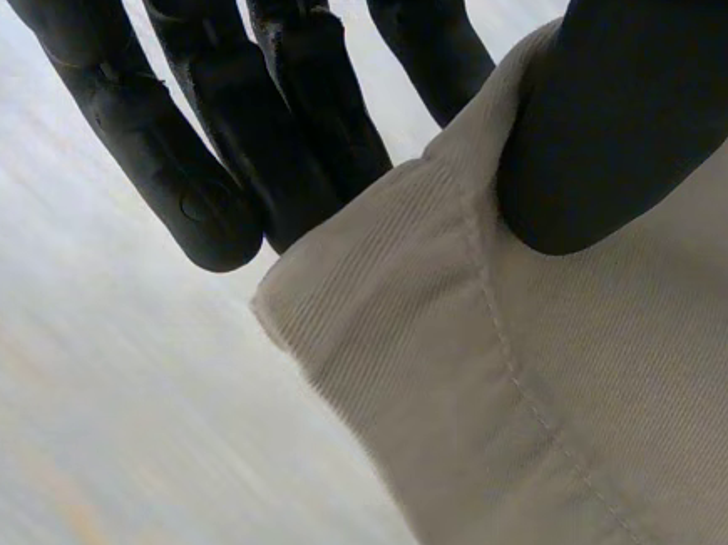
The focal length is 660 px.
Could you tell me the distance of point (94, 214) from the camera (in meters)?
0.56

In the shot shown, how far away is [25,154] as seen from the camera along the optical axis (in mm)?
566

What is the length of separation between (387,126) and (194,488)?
343 millimetres

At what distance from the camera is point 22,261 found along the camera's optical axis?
0.55m

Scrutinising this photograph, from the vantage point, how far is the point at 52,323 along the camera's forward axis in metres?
0.54

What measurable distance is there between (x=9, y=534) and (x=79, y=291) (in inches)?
7.57

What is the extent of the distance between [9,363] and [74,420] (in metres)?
0.07

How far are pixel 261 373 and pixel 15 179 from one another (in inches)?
10.61

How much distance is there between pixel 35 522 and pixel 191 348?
0.17 m

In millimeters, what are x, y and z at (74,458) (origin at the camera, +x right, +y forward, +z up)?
(-226, 516, -146)

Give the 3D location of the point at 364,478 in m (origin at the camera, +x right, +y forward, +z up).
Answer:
(0.000, 0.513, -0.161)

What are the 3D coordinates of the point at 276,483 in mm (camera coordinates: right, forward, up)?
(-68, 513, -165)

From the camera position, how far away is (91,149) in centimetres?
56.7

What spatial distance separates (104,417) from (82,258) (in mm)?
132

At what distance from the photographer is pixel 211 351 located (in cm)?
53.2

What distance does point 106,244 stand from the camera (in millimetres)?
550

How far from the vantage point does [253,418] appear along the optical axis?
0.52 metres

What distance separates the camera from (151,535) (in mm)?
506
